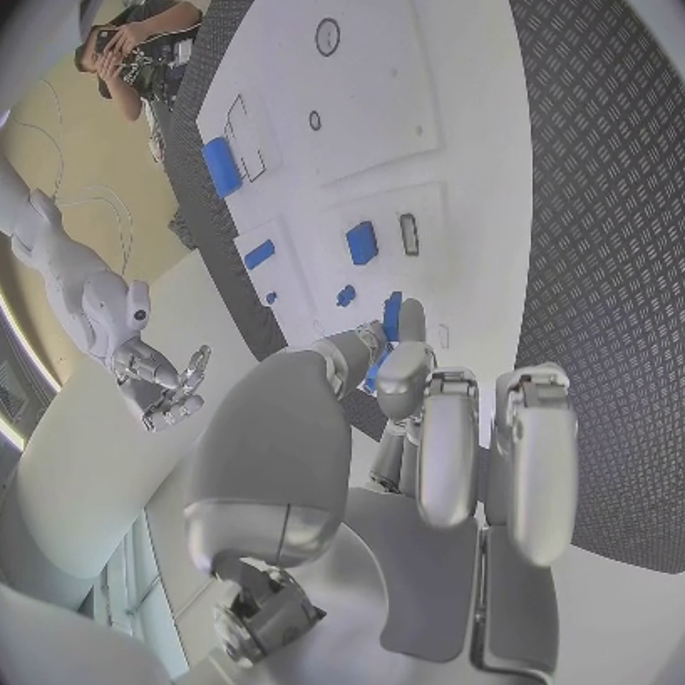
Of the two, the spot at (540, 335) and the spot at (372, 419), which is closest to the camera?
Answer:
the spot at (540, 335)
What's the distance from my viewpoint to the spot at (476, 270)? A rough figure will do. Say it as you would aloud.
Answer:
thirteen centimetres
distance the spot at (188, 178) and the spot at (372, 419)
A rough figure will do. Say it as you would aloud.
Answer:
fifty-four centimetres
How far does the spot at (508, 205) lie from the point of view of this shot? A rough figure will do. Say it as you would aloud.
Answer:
nine centimetres
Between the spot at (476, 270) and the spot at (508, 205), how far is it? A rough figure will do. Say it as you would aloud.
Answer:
four centimetres
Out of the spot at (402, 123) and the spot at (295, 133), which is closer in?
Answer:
the spot at (402, 123)
